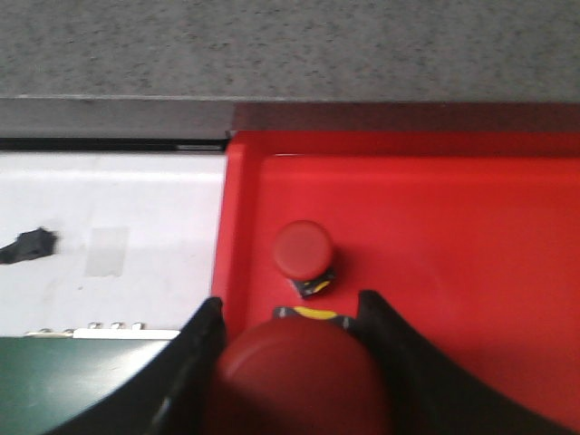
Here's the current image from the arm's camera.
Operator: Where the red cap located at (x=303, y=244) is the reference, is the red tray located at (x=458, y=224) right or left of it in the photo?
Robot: Right.
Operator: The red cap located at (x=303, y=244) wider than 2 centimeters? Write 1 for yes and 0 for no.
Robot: 1
